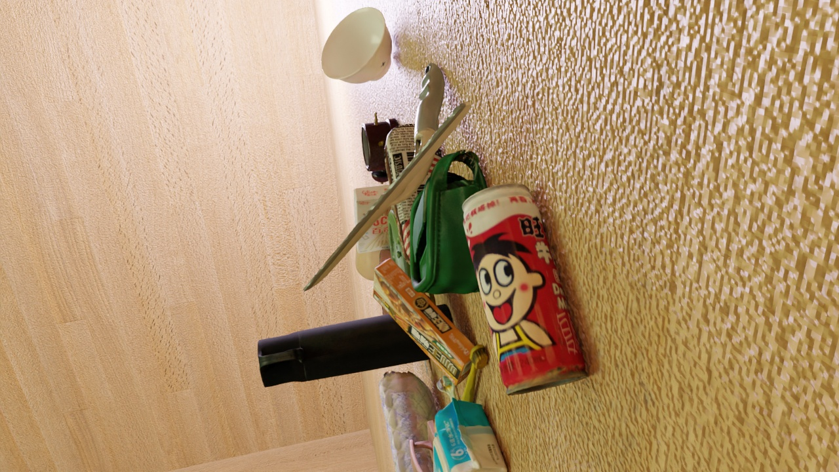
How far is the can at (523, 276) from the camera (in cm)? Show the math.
Edges: (494, 186), (546, 388)
Physical size across the view: about 13.9 cm
Size in the image = sqrt((546 - 494)^2 + (388 - 186)^2) = 209 px
Focal length: about 600 px
Distance = focal length * physical size / size in the image = 600 * 13.9 / 209 = 39.9 cm
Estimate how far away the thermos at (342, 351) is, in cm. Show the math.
Edges: (259, 363), (410, 336)
Physical size across the view: about 19.3 cm
Size in the image = sqrt((410 - 259)^2 + (363 - 336)^2) = 153 px
Distance = focal length * physical size / size in the image = 600 * 19.3 / 153 = 75.7 cm
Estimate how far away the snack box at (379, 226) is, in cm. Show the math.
Edges: (371, 186), (373, 252)
Physical size across the view: about 10.6 cm
Size in the image = sqrt((373 - 371)^2 + (252 - 186)^2) = 66 px
Distance = focal length * physical size / size in the image = 600 * 10.6 / 66 = 96.4 cm
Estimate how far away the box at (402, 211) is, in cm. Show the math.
Edges: (406, 123), (405, 270)
Physical size across the view: about 16.1 cm
Size in the image = sqrt((406 - 405)^2 + (270 - 123)^2) = 147 px
Distance = focal length * physical size / size in the image = 600 * 16.1 / 147 = 65.7 cm
